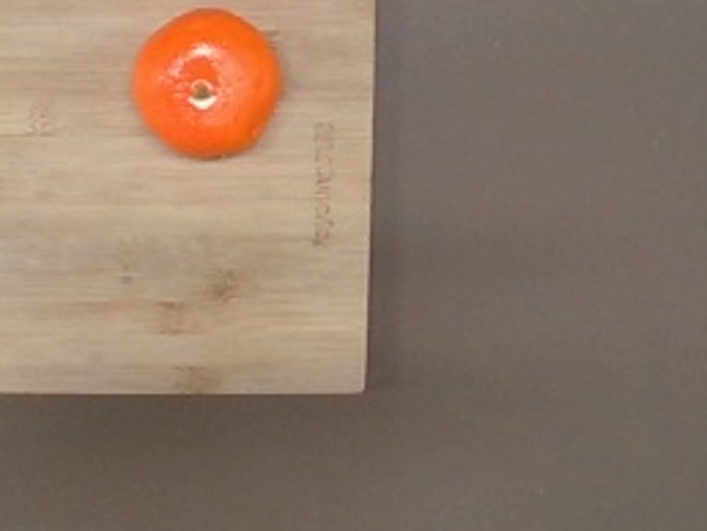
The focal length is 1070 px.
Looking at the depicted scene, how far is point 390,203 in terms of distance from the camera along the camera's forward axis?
0.602 metres

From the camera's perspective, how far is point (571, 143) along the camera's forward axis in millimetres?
607

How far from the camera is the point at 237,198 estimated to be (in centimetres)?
57.6

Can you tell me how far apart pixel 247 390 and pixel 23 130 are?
0.192 m

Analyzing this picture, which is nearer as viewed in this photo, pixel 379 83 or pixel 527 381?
pixel 379 83

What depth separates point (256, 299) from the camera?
592 millimetres

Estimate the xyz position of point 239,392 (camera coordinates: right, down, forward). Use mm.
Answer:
(-66, 72, 606)

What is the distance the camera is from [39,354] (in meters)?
0.585

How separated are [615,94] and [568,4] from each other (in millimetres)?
57

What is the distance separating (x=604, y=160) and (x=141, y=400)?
0.971 ft

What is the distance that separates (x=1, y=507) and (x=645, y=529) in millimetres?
383

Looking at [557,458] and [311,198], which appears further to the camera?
[557,458]

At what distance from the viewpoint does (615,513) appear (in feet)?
2.180

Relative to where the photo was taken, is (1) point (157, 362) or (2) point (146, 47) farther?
(1) point (157, 362)

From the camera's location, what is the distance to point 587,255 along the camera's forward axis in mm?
623

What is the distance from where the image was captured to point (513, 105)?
597 millimetres

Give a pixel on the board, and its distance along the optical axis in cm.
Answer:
(160,280), 58.3 cm

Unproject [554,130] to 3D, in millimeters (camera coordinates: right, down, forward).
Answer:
(110, -76, 603)
